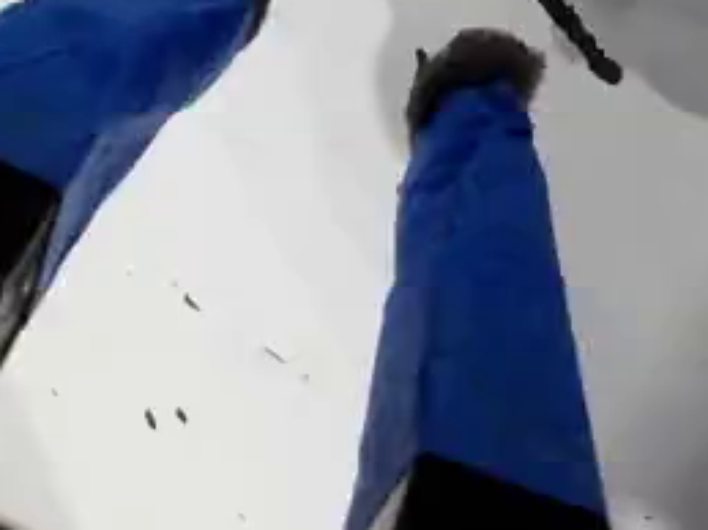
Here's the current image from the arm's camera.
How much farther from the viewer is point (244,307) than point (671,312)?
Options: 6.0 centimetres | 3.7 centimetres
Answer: 6.0 centimetres
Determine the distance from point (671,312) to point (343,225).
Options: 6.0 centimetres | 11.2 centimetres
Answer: 6.0 centimetres
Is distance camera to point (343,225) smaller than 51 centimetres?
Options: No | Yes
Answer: Yes
